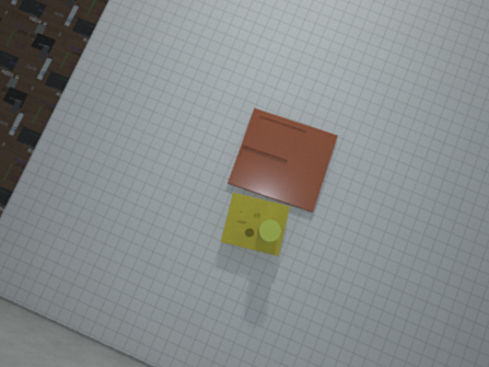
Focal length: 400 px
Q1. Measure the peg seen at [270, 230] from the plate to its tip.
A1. 6.5 centimetres

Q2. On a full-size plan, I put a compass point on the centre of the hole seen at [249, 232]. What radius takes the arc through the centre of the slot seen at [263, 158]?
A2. 16.5 centimetres

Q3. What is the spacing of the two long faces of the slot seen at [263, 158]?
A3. 2.5 centimetres

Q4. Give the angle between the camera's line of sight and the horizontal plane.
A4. 80°

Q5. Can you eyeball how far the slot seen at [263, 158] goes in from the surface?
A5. 0.7 centimetres

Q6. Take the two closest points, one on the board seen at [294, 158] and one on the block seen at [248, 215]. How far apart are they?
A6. 0.7 centimetres

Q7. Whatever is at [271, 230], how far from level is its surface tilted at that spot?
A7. 0°

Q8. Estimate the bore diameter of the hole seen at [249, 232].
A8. 1.8 centimetres

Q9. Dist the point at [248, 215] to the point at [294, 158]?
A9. 16.2 centimetres

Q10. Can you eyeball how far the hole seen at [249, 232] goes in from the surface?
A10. 3.1 centimetres

